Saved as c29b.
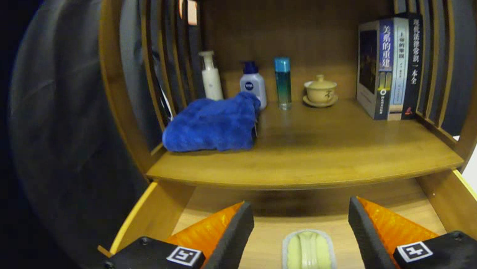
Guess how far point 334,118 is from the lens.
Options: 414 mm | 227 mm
414 mm
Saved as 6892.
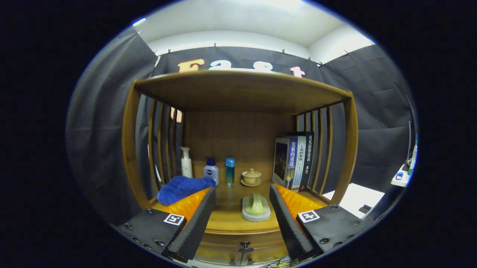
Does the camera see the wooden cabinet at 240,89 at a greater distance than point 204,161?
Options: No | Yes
No
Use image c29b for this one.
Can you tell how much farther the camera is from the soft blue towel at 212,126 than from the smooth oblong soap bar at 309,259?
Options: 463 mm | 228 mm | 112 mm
112 mm
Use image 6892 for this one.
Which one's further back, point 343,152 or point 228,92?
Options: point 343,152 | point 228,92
point 343,152
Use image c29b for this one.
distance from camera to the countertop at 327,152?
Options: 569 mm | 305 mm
305 mm
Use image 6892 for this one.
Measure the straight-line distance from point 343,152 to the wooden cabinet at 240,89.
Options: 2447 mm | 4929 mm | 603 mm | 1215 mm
1215 mm
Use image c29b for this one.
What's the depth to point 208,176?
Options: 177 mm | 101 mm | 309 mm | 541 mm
309 mm
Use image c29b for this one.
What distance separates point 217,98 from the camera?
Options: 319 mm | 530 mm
530 mm
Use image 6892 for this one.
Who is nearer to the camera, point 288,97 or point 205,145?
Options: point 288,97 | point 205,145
point 288,97
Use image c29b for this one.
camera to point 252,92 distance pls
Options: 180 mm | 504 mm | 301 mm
504 mm
